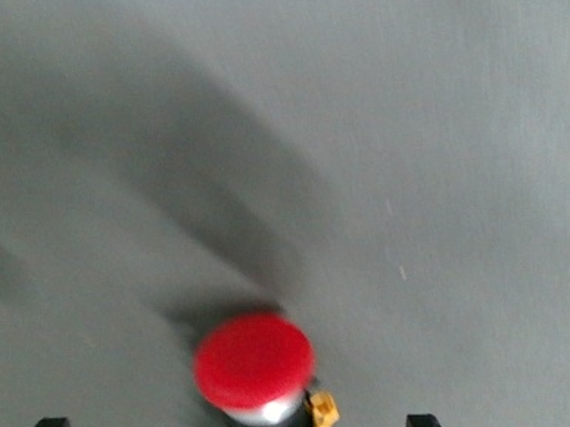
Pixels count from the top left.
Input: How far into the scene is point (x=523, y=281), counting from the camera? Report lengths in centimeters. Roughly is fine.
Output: 19cm.
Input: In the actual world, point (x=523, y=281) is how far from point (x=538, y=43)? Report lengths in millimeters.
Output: 80mm.
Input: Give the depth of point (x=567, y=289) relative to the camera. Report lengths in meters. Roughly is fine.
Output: 0.19m.
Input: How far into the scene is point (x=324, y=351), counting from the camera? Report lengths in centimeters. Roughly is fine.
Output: 21cm.
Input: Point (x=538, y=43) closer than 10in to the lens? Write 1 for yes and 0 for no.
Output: 1
